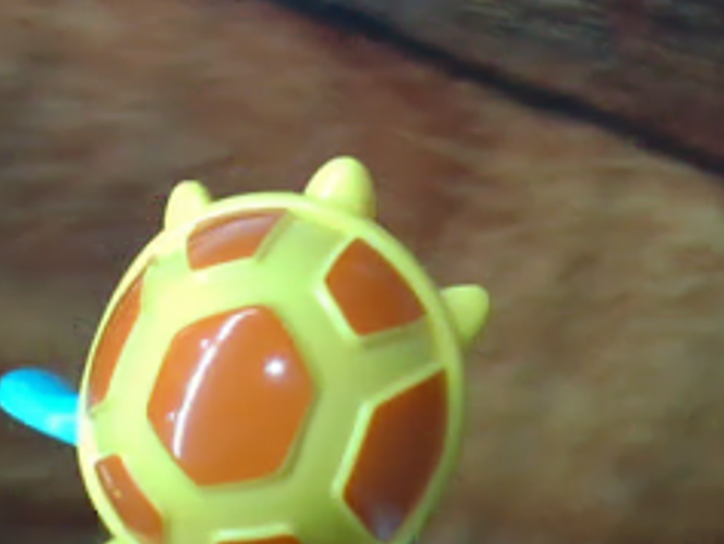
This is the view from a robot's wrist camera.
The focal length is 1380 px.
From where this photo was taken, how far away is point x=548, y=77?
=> Approximately 37 centimeters.
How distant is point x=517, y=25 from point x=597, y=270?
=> Around 7 centimeters.
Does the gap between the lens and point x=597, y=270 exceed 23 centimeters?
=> Yes
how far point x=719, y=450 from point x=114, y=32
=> Approximately 20 centimeters.
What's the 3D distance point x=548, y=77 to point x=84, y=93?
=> ~13 centimeters
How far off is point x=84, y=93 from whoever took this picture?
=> That's 37 centimeters.
